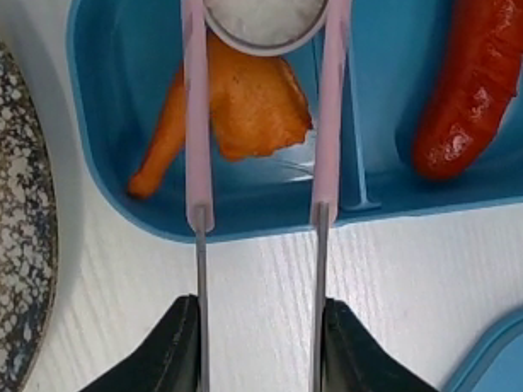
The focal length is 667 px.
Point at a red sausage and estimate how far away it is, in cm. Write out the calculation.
Pixel: (479, 43)
Edge pixels: (448, 41), (522, 60)
Span in pixels = √((522 − 448)² + (60 − 41)²) = 76 px
Physical span ≈ 2.7 cm
Depth = focal length × physical span ÷ span in pixels = 667 × 2.7 ÷ 76 = 23.7 cm
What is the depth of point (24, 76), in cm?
24.5
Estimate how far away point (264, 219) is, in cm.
24.8
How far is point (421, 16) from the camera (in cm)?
25.3
